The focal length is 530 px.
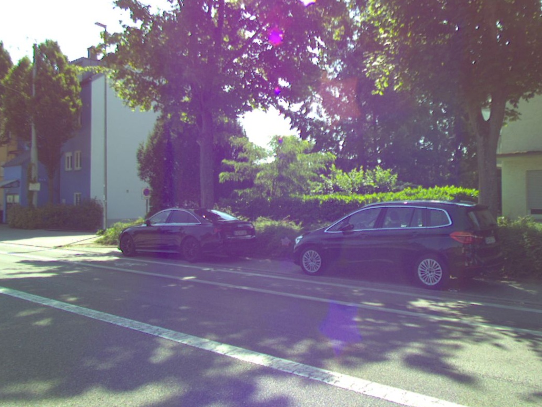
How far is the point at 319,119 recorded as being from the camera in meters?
37.7

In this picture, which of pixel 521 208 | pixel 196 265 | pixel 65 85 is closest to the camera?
pixel 196 265

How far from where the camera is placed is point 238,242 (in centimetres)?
1413

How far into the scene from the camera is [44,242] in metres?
23.3

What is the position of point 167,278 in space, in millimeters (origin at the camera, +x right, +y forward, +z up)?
(-2153, 11064, -1524)

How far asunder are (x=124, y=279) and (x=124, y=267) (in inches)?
111

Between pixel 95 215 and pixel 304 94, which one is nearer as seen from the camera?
pixel 304 94

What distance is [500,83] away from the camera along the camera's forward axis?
37.4 ft

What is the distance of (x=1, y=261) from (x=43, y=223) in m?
17.7

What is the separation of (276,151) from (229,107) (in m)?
3.23

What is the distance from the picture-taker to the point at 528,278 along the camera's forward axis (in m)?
10.5

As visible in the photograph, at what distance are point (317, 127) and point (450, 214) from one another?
25866 millimetres

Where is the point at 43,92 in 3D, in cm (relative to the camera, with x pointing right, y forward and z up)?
(-1308, 3022, 620)

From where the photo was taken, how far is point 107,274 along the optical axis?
11.7 m

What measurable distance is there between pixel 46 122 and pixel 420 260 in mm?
26041

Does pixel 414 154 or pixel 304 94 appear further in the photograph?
pixel 414 154

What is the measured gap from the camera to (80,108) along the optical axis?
3171cm

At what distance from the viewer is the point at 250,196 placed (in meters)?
22.6

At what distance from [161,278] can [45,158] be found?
24.1 m

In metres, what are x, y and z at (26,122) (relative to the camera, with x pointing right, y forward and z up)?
(-14.79, 31.81, 4.77)

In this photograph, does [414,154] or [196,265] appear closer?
[196,265]

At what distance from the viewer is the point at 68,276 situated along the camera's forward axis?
1089 centimetres

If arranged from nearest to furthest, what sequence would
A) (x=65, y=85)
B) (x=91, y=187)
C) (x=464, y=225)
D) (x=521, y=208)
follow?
(x=464, y=225) → (x=521, y=208) → (x=65, y=85) → (x=91, y=187)
